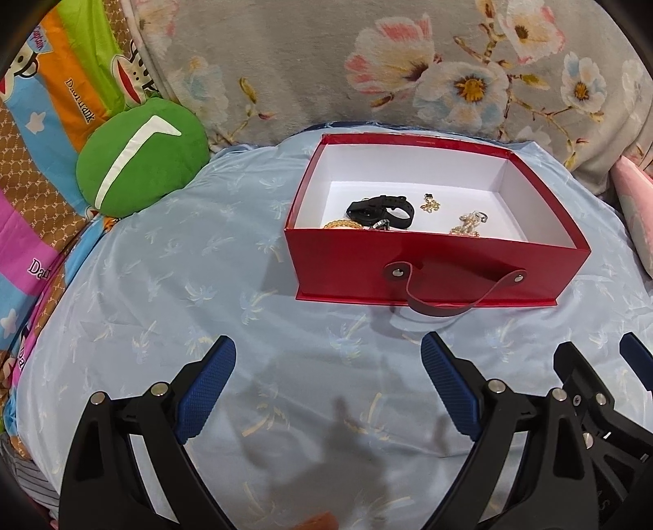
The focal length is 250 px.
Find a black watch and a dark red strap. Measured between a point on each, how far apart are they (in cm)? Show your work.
Black watch: at (382, 210), depth ≈ 32.0 cm
Dark red strap: at (435, 310), depth ≈ 18.9 cm
Gap across the image ≈ 11.0 cm
Depth gap = 32.0 - 18.9 = 13.1 cm
Total distance = sqrt(gap across the image^2 + depth gap^2) = sqrt(11.0^2 + 13.1^2) = 17.1 cm
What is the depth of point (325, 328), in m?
0.24
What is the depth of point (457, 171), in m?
0.36
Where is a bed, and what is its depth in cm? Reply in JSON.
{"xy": [163, 265], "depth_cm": 32.3}
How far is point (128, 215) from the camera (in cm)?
45.7
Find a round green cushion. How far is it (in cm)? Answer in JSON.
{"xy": [141, 157], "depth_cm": 42.6}
